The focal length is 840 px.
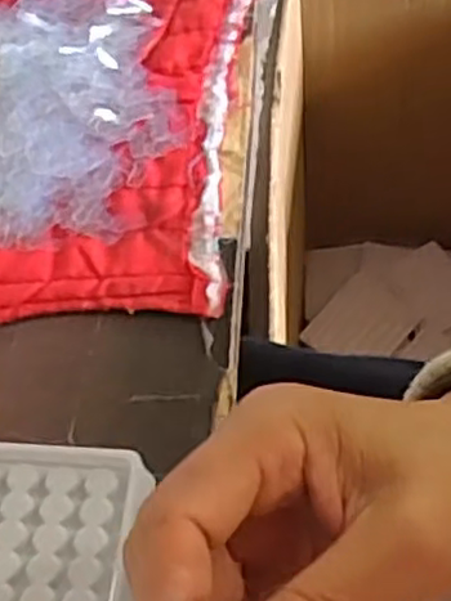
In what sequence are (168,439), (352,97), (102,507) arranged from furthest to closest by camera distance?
(352,97)
(168,439)
(102,507)

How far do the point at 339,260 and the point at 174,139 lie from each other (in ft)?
2.50

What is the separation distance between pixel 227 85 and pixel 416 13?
0.47m

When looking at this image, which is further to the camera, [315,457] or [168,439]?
[168,439]

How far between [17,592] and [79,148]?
0.767 ft

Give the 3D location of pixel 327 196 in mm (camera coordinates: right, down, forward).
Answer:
(134, -136, 1103)

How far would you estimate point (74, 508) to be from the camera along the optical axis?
0.33m

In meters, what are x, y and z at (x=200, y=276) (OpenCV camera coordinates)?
(-0.012, -0.012, 0.405)

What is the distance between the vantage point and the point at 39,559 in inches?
12.47

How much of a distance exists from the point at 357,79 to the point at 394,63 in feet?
0.15

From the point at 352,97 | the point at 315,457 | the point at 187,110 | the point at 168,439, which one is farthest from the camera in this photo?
the point at 352,97

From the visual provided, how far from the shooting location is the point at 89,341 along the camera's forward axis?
1.309 feet

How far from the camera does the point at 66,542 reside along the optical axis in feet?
1.05

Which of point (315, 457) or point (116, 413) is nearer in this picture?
point (315, 457)

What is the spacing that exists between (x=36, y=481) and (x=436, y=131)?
31.58 inches

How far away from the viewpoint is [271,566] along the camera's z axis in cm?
23.6

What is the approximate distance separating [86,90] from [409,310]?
0.78m

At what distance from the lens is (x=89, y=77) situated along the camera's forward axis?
46.9 cm

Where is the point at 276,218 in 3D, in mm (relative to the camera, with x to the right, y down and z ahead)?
(42, -68, 695)

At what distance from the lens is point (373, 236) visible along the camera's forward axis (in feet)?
3.83

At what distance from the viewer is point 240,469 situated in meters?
0.21

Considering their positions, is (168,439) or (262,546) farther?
(168,439)

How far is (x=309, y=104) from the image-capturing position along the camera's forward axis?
97.6 cm
